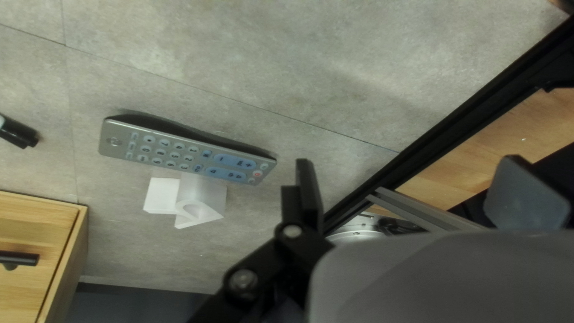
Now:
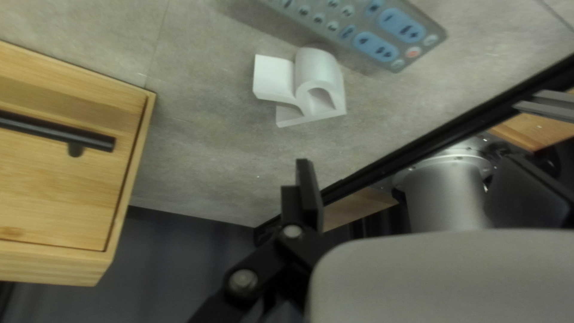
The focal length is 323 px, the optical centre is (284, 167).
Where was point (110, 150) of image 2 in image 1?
[35, 264]
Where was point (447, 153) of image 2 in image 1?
[346, 230]
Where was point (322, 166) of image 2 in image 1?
[251, 244]
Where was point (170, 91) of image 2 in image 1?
[99, 203]
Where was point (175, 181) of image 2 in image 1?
[132, 263]
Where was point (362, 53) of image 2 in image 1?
[219, 177]
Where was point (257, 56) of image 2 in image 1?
[152, 178]
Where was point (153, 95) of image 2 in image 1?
[85, 208]
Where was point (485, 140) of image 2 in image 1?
[372, 218]
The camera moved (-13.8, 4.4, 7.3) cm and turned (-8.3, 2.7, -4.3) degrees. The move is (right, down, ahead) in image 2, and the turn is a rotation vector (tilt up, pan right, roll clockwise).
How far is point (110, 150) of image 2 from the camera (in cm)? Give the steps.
Same point in image 1: (35, 264)
Lens distortion: small
Corrected for the turn = (35, 264) rotated by (8.3, -2.7, 4.3) degrees = (13, 198)
Disparity in x = 13 - 110 = -97 px
Pixels from centre = 13 - 284 = -271 px
Depth = (focal length · move right - pixels from centre · move ahead) / disparity = (323 · (-13.8) - (-271) · 7.3) / (-97) = (-4457.4 - (-1978.3)) / (-97) = -2479.1 / (-97) = 25.6 cm
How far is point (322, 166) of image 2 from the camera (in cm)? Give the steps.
Same point in image 1: (251, 244)
Lens distortion: small
Corrected for the turn = (251, 244) rotated by (8.3, -2.7, 4.3) degrees = (233, 193)
Disparity in x = 233 - 322 = -89 px
Pixels from centre = 233 - 284 = -51 px
Depth = (focal length · move right - pixels from centre · move ahead) / disparity = (323 · (-13.8) - (-51) · 7.3) / (-89) = (-4457.4 - (-372.3)) / (-89) = -4085.1 / (-89) = 45.9 cm
